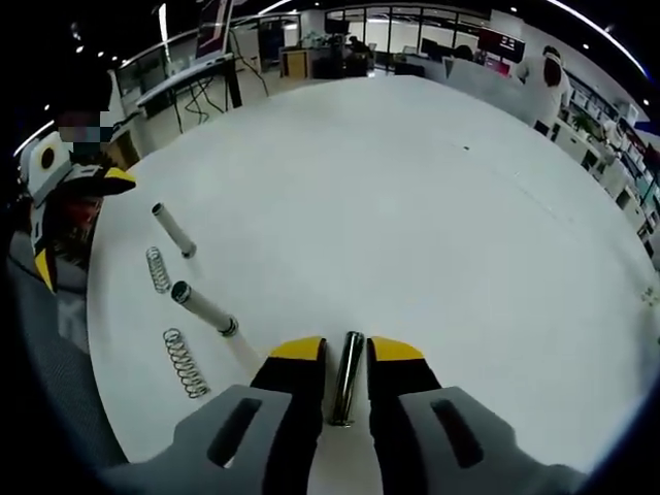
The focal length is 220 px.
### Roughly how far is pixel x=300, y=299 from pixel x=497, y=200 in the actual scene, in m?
0.247 m

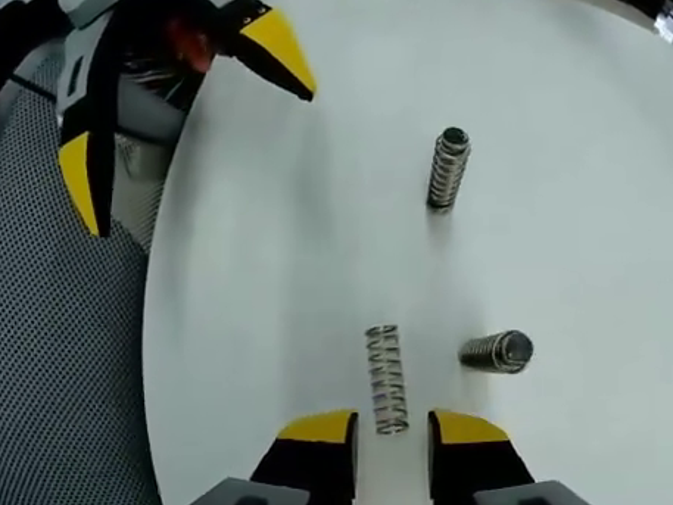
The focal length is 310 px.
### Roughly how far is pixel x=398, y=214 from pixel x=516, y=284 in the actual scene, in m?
0.077 m

